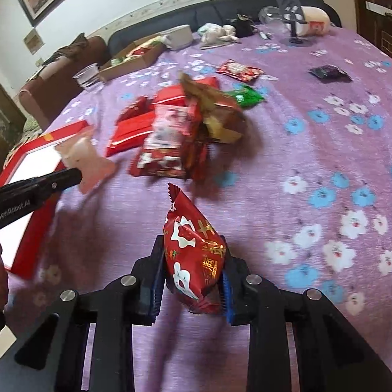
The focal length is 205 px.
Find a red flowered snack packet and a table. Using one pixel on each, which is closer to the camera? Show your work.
Red flowered snack packet: pixel (195, 252), depth ≈ 8.9 cm
Table: pixel (332, 146), depth ≈ 15.4 cm
Depths: 8.9 < 15.4
Answer: red flowered snack packet
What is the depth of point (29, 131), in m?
2.00
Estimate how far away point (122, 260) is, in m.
0.16
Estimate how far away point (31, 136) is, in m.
1.79
